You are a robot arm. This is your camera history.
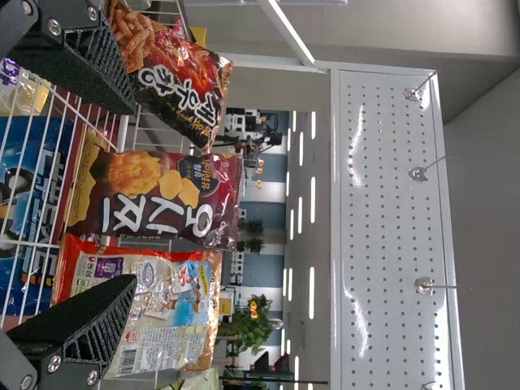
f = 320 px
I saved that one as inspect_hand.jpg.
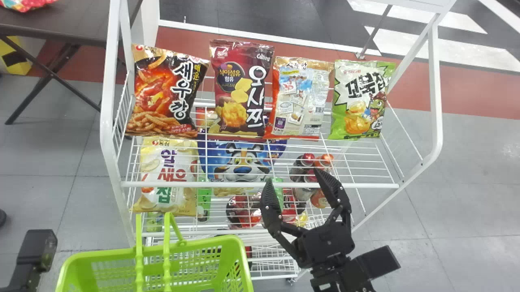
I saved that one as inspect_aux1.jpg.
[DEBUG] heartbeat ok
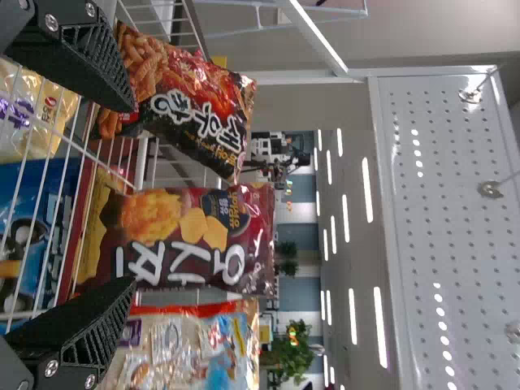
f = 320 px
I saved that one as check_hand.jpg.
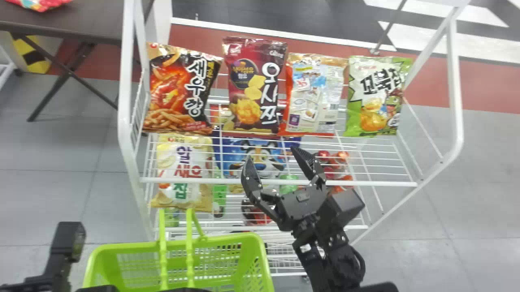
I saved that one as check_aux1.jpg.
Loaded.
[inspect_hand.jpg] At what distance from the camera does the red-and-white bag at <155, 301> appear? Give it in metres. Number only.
0.396
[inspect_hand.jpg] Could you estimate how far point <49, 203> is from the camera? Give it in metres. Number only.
0.429
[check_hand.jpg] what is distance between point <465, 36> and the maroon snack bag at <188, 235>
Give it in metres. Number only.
1.994
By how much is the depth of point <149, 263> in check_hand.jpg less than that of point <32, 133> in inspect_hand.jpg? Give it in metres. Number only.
0.106
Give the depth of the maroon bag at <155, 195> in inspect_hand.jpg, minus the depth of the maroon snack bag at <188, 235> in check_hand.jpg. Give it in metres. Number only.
0.058
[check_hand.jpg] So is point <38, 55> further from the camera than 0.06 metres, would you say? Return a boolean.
true
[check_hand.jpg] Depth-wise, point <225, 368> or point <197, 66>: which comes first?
point <225, 368>
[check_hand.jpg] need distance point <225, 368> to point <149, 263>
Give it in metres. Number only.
0.141
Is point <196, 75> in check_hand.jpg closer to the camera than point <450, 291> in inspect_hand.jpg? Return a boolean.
true
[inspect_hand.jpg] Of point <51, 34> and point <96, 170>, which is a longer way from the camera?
point <96, 170>
